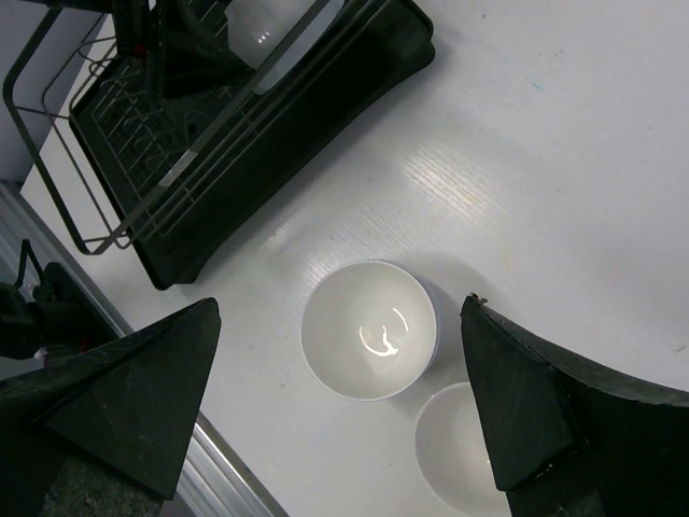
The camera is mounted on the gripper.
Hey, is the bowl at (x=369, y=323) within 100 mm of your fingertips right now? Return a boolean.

False

